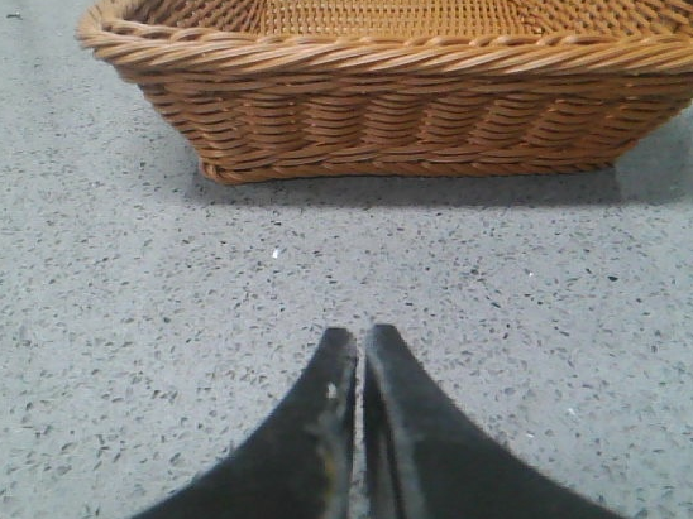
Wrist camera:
Q: Range to the spot at 536,336? (in millimetres) Roughly is fine. Number only.
A: 187
Q: Could you check which is nearer to the camera, the brown wicker basket at 420,97 or the spot at 120,467?
A: spot at 120,467
Q: Can you tell how far the spot at 548,224 is from the camera? (in millimetres) Roughly is fine. Number only.
A: 232
Q: Which is the more distant of the spot at 535,90 and the spot at 490,196?
A: spot at 490,196
Q: From the spot at 490,196, how far is the spot at 3,241? (in millimetres) Roughly is fine. Number only.
A: 182
